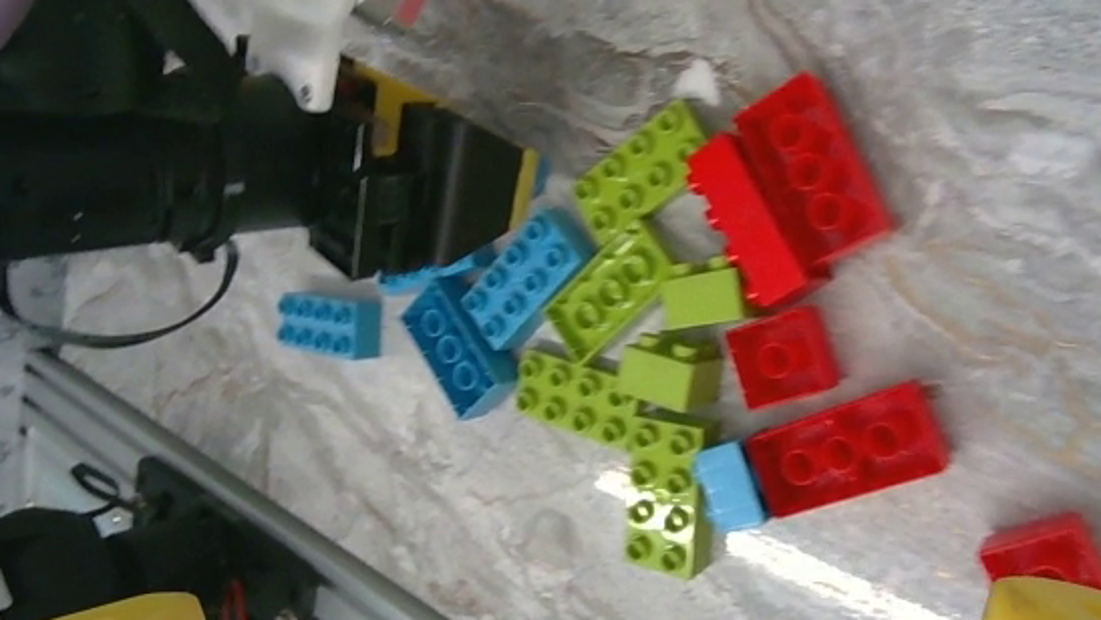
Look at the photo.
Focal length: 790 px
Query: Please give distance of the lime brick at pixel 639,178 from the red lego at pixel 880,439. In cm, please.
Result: 14 centimetres
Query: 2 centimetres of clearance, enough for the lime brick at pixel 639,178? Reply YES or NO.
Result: NO
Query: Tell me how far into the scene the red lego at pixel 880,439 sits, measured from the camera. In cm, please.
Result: 27 centimetres
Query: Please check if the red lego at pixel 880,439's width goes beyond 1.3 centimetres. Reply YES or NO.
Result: YES
